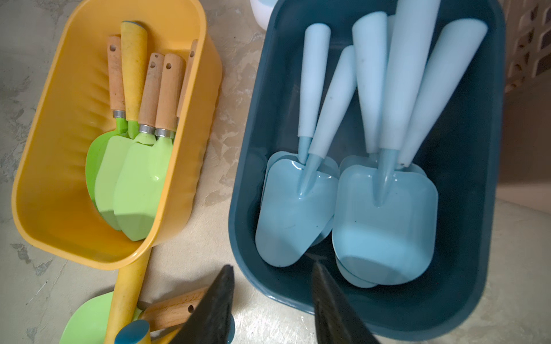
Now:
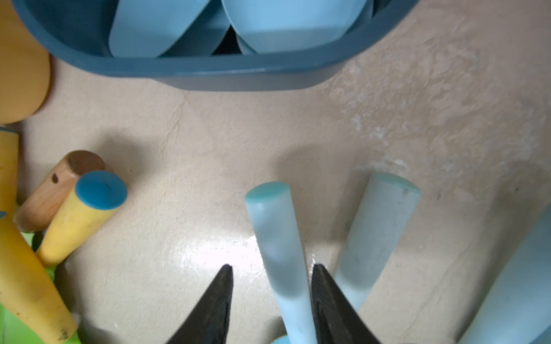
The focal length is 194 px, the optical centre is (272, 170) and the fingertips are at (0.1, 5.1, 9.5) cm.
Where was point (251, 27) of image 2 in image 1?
[346, 251]
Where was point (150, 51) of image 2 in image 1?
[284, 260]
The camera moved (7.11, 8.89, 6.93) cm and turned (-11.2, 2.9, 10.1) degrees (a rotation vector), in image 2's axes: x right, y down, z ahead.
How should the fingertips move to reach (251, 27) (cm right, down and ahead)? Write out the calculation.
In image 1: (346, 251)
Lens distortion: small, but non-square pixels can throw off triangulation
Depth ≈ 9.9 cm
Right of the camera ≈ -1.1 cm
Down from the camera ≈ -6.8 cm
Offset = (right, down, depth) - fingertips = (-1.1, -6.8, 9.9) - (0.1, 5.1, 9.5) = (-1.2, -11.9, 0.4) cm
Between the fingers? no
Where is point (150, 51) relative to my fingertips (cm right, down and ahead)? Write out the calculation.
In image 1: (284, 260)
Lens distortion: small, but non-square pixels can throw off triangulation
Depth ≈ 9.7 cm
Right of the camera ≈ -6.1 cm
Down from the camera ≈ -5.6 cm
Offset = (right, down, depth) - fingertips = (-6.1, -5.6, 9.7) - (0.1, 5.1, 9.5) = (-6.2, -10.7, 0.2) cm
Between the fingers? no
